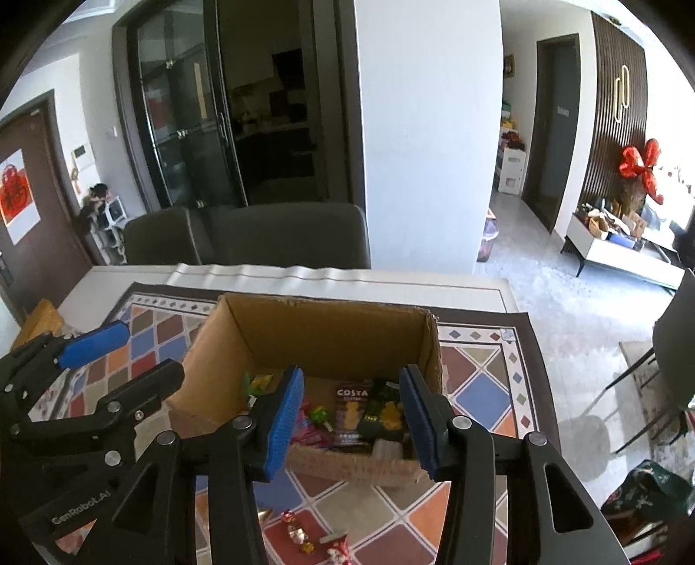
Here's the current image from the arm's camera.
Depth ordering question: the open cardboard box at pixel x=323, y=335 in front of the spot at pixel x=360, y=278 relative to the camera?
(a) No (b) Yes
(b)
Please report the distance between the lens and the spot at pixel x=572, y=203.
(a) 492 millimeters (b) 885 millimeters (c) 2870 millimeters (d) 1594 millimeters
(d)
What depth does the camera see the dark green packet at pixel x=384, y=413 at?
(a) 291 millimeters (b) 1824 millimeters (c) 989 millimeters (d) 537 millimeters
(a)
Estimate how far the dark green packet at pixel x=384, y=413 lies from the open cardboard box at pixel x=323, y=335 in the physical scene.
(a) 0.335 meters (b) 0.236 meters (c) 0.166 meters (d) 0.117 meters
(d)
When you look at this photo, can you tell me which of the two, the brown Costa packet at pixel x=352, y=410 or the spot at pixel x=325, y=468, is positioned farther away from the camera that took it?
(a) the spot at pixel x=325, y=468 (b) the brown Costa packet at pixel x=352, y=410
(b)
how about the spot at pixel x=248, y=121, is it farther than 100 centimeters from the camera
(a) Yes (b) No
(a)
